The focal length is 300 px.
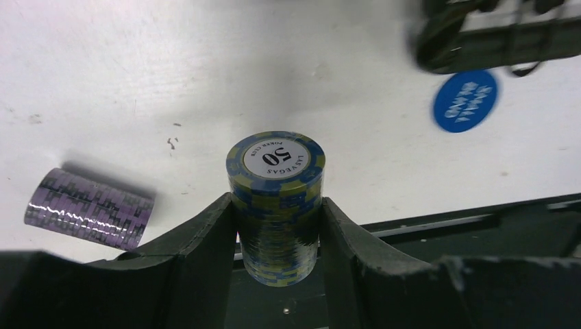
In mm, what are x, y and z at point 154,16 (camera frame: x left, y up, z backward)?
(75, 84, -163)

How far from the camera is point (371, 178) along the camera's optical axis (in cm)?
24.6

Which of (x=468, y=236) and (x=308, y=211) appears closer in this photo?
(x=308, y=211)

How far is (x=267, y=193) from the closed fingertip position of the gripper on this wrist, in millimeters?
45

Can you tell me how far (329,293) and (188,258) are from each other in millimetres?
59

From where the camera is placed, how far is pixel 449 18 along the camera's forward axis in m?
0.159

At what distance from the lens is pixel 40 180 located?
211mm

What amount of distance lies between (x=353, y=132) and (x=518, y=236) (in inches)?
9.66

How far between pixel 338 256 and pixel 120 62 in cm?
16.7

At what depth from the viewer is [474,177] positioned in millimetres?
259

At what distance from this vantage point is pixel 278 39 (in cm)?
17.7

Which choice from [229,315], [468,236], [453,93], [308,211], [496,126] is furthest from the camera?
[229,315]

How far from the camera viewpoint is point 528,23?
0.173 metres

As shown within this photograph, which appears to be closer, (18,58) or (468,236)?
(18,58)

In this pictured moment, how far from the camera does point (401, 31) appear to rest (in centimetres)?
18.3

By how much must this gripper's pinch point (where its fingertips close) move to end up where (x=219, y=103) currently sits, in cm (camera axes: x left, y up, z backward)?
(4.0, 6.0, -4.6)

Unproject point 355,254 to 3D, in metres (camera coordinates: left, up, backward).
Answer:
(-0.017, -0.022, -0.076)

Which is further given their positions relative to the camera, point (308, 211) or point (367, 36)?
point (367, 36)

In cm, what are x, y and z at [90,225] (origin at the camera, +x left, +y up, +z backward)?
(12.5, -3.6, -18.4)

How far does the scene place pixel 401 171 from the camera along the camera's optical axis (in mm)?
245

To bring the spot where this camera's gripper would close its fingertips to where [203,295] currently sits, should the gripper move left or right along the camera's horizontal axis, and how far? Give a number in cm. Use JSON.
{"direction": "left", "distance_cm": 2.1}

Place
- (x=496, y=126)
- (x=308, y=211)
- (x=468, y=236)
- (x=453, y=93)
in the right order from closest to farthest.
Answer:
(x=308, y=211) < (x=453, y=93) < (x=496, y=126) < (x=468, y=236)

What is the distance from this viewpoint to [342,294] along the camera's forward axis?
8.2 cm

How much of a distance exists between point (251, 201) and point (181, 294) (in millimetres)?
45

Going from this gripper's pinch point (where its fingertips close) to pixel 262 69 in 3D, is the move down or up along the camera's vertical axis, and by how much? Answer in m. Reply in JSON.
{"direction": "up", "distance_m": 0.079}

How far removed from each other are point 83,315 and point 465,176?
0.930ft
